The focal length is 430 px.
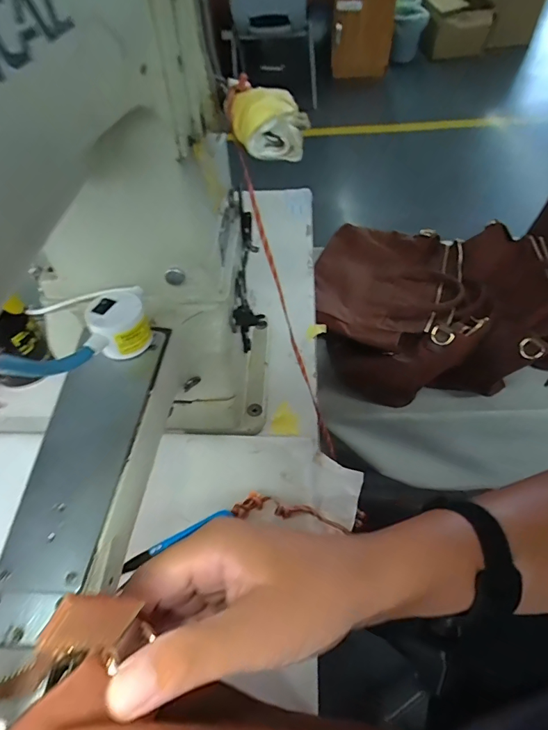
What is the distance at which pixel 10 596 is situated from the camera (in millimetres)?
200

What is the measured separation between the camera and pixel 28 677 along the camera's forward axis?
0.170m

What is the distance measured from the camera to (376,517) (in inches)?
20.41

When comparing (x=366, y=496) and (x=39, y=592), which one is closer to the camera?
(x=39, y=592)

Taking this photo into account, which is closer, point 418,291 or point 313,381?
point 313,381

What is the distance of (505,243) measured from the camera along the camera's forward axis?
0.717 m

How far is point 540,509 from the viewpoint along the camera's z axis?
290mm

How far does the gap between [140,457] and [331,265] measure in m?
0.605

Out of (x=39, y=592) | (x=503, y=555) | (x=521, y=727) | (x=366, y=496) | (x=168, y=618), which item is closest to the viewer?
(x=39, y=592)

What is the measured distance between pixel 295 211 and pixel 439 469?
529 mm

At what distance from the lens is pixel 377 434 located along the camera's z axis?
27.97 inches

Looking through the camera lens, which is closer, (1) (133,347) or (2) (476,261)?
(1) (133,347)

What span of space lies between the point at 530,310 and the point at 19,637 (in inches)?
29.51

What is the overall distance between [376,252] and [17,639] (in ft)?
2.548

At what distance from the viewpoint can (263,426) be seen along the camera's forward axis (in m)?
0.433

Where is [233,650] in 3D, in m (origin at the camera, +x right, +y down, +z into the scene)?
(-0.017, 0.121, 0.182)

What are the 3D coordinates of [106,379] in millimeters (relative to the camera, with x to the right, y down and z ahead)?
(-108, 10, 278)

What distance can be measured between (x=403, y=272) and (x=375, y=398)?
0.248 meters

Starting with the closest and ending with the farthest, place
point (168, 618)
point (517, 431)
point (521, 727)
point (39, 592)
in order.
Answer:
1. point (39, 592)
2. point (168, 618)
3. point (521, 727)
4. point (517, 431)

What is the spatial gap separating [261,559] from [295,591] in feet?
0.072

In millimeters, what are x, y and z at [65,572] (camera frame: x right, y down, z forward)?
(-100, 100, 207)

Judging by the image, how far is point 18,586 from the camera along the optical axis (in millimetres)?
203

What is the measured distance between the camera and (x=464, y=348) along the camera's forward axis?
60.5cm
